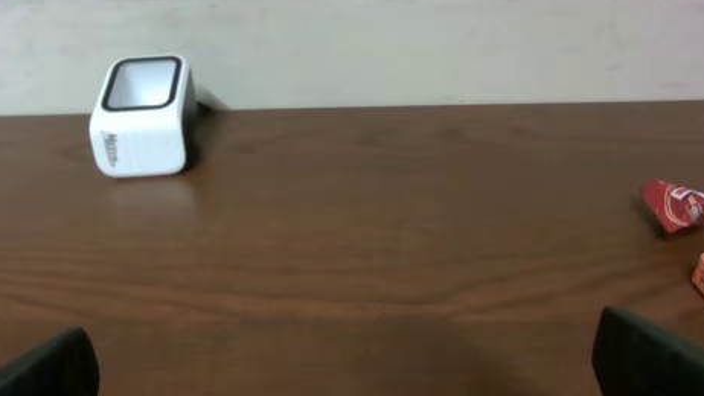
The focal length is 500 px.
how far to the red-brown packet at (688, 207) from the fingertips
Round it.
0.37 m
